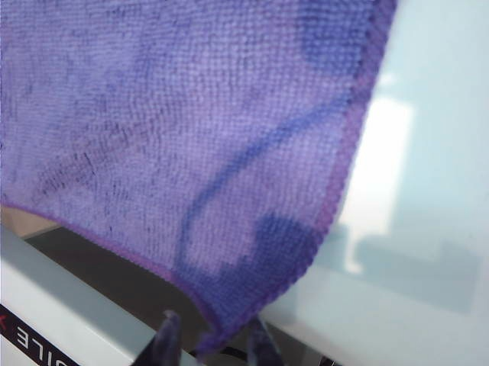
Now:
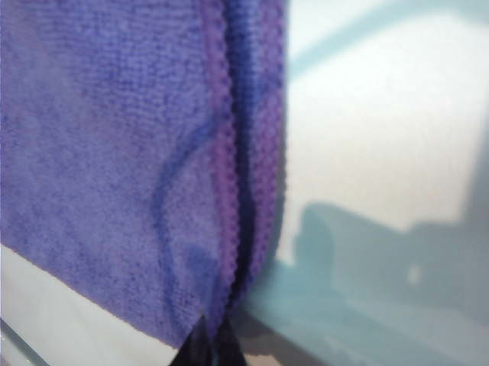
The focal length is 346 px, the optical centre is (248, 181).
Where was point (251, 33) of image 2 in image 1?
moved
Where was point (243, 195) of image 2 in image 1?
moved
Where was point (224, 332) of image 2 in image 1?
on the gripper
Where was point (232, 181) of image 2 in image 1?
moved
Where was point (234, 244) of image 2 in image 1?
moved
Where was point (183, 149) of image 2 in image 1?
moved
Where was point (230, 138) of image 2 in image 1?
moved
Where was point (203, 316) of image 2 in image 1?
on the gripper
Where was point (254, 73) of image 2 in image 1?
moved
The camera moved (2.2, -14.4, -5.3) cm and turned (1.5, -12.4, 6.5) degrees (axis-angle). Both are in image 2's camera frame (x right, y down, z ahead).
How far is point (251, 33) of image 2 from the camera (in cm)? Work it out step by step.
Match in image 1: it moved, so can't triangulate
Depth by eye: about 7.1 cm
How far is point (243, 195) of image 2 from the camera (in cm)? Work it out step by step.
Match in image 1: it moved, so can't triangulate
Depth by eye: about 8.4 cm
